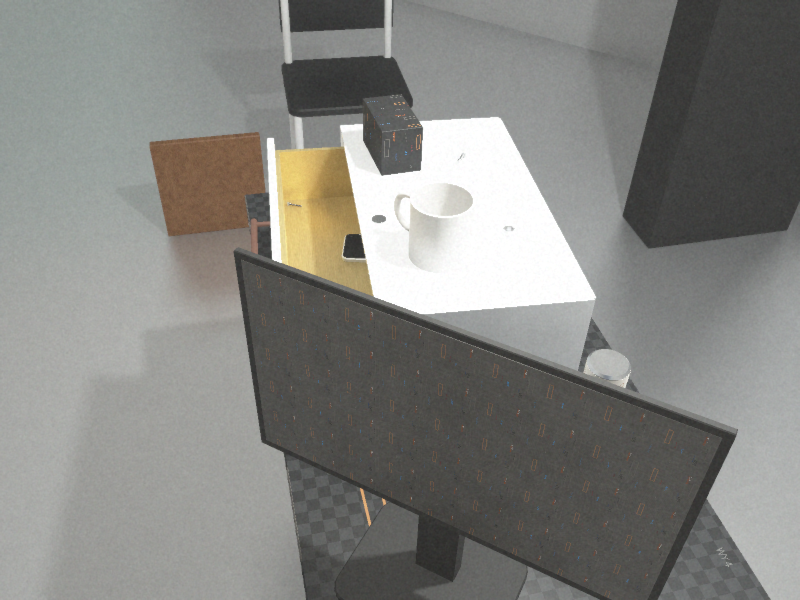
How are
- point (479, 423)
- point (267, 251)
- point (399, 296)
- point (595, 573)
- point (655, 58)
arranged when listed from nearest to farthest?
1. point (479, 423)
2. point (595, 573)
3. point (399, 296)
4. point (267, 251)
5. point (655, 58)

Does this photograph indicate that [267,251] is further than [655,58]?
No

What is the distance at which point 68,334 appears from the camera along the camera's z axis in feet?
7.913

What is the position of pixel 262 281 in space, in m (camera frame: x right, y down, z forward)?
(-0.145, -0.020, 0.809)

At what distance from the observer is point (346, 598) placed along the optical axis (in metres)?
0.981

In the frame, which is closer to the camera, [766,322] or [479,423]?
[479,423]

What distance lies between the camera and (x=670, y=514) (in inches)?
28.34

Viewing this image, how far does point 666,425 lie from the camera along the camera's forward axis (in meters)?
0.659

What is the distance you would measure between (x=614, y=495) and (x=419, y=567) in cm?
36.9

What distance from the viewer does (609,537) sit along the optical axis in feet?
2.564

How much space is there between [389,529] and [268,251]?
0.690 metres

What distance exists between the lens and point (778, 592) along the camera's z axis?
1805mm

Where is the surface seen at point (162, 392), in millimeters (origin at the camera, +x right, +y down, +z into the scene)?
(-693, 270, 2237)

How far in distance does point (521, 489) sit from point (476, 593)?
0.261m

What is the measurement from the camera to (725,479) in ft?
6.721

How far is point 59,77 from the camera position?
149.71 inches

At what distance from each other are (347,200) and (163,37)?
3.283 m
